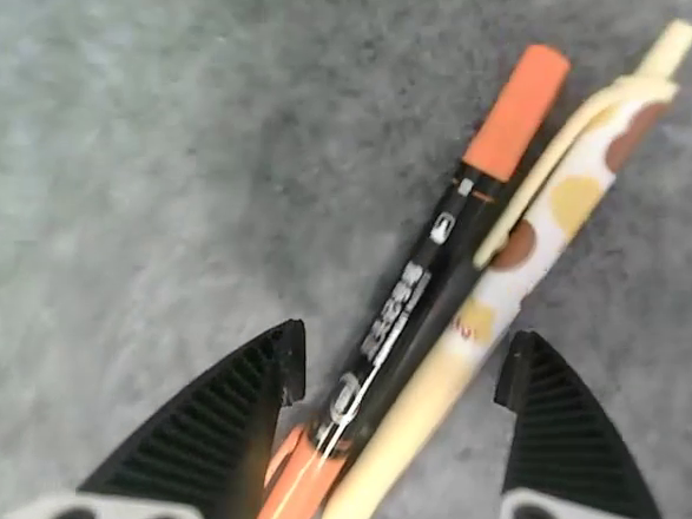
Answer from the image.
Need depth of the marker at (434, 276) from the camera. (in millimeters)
121 mm
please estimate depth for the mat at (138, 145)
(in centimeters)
12.6 cm
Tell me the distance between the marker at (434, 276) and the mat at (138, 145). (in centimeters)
7.6 cm
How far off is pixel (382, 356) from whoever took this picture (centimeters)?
12.4 cm
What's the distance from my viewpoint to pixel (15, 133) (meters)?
0.130 m
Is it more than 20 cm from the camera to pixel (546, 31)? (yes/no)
no
